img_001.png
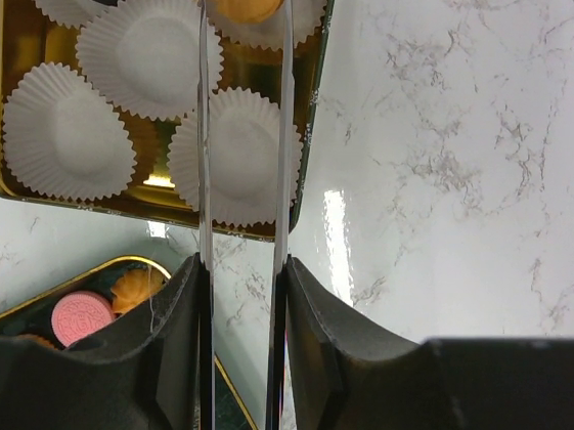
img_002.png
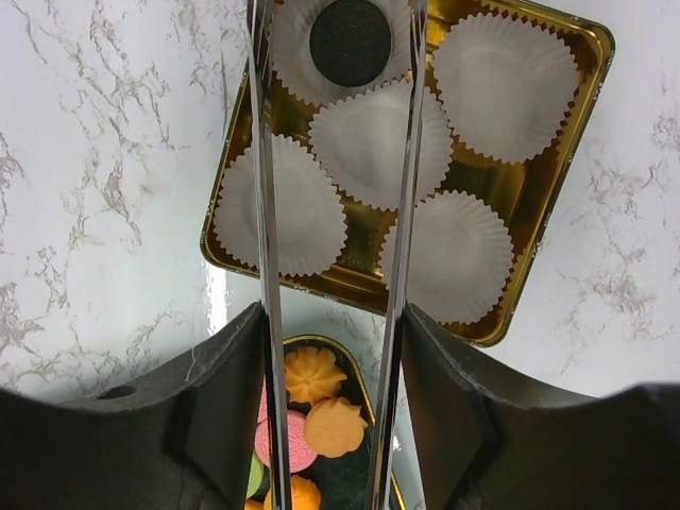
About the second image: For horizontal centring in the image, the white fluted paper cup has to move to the left.
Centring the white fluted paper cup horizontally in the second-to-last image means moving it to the right.
